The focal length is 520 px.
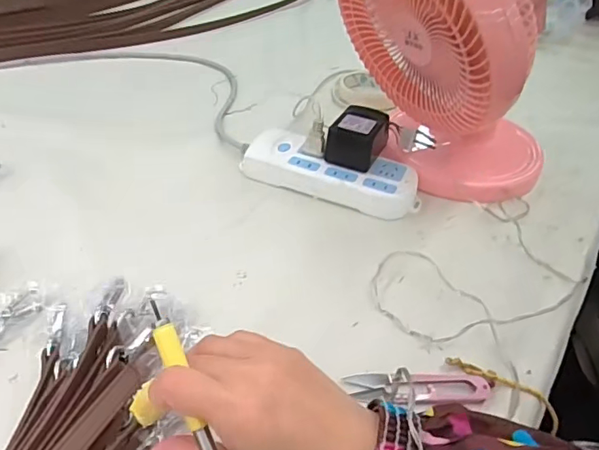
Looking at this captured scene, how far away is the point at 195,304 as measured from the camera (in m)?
0.437

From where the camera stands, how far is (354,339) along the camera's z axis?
41.1 centimetres

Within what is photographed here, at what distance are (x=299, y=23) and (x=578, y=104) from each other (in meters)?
0.489

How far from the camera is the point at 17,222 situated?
49.2cm

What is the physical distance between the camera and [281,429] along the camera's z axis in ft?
0.830

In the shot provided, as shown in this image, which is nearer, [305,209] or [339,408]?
[339,408]

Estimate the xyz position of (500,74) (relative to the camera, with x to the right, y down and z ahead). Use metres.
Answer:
(0.168, -0.126, 0.432)

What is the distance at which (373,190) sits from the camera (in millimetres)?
526

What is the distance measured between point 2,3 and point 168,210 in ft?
1.975

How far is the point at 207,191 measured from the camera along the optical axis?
1.819 ft

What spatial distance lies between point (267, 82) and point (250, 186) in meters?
0.266

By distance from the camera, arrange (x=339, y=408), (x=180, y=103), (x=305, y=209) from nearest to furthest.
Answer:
(x=339, y=408)
(x=305, y=209)
(x=180, y=103)

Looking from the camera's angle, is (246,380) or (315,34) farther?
(315,34)

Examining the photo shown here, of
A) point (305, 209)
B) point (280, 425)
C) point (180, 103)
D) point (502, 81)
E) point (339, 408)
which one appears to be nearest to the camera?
point (280, 425)

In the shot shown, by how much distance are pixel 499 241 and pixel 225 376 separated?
34.8 centimetres

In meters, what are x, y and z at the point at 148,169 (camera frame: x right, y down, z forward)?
(-0.169, -0.063, 0.579)

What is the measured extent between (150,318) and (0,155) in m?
0.304

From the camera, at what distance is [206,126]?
0.649 metres

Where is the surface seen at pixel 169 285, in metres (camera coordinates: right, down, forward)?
(-0.113, 0.053, 0.449)

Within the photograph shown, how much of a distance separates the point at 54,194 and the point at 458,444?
0.449 metres

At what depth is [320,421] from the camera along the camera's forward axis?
0.878ft

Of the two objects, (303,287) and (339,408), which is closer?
(339,408)

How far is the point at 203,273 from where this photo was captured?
1.518ft
